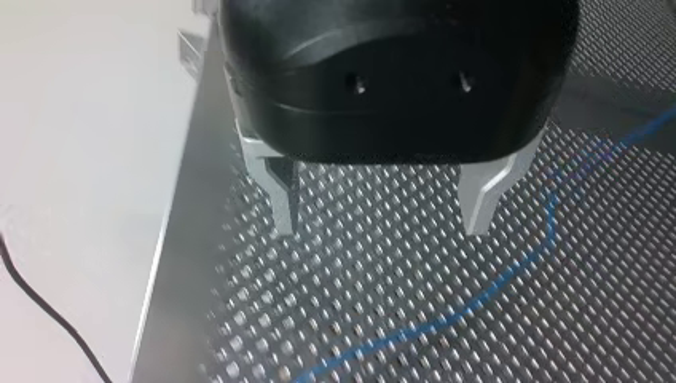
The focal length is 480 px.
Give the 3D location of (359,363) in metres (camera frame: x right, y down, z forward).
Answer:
(0.013, 0.130, 0.404)

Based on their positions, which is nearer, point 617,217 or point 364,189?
point 364,189

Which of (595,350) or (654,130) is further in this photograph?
(654,130)

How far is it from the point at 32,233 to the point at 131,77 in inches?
7.46

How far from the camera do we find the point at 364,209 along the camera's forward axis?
0.483 metres

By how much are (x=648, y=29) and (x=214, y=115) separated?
0.764 metres

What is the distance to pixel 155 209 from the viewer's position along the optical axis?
1.408ft

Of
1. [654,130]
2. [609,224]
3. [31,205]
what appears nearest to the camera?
[31,205]

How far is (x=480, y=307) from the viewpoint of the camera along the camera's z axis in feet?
1.523

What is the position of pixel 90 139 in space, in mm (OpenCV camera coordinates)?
(-233, -62, 447)

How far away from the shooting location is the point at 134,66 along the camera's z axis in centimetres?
50.5

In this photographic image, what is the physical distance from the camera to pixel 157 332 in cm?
37.4

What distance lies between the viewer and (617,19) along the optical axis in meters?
0.815

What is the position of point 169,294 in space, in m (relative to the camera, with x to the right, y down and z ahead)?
(-0.140, 0.071, 0.391)

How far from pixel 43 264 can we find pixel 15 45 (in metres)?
0.239

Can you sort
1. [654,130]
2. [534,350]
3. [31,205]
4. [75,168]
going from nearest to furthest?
[31,205] < [75,168] < [534,350] < [654,130]

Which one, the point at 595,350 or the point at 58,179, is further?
the point at 595,350

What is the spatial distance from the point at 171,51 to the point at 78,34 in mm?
91

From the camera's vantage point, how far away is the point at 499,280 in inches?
19.22

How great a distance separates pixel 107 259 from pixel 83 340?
0.218ft

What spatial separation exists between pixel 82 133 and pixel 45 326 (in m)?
0.180

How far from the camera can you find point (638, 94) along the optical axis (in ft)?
2.378

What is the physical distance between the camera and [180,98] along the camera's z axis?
0.500 meters
